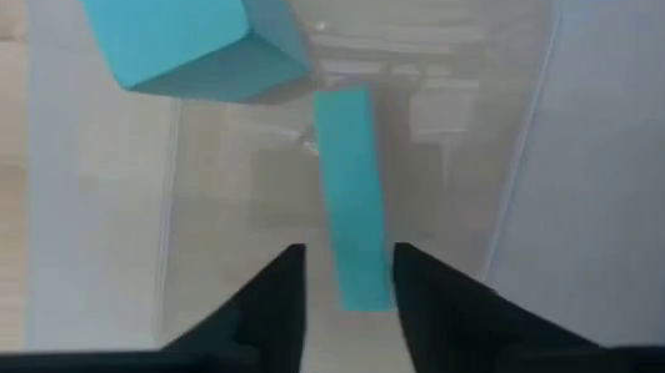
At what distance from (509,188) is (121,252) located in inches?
5.51

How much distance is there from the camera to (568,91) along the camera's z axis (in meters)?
0.121

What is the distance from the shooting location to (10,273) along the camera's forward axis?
0.157m

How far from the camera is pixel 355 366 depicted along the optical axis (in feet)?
0.480

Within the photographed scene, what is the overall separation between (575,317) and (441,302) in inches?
3.26

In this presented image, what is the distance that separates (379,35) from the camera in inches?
4.95

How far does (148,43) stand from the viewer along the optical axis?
0.232 feet

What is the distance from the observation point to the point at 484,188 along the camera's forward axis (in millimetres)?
130

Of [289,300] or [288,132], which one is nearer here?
[289,300]

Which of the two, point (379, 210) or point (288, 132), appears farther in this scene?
point (288, 132)

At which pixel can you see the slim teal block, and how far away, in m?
(349, 196), 0.113 m

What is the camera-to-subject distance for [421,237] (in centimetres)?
13.5

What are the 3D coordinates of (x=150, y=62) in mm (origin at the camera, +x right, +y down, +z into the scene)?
(-33, -22, 72)

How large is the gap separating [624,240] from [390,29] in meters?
0.096

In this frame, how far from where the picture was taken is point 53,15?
13.6cm

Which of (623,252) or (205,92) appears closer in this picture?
(205,92)

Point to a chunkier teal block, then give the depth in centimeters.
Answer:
(185, 33), 7.0 centimeters

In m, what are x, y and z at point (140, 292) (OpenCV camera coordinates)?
(-0.075, 0.041, 0.152)

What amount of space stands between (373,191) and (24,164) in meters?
0.134
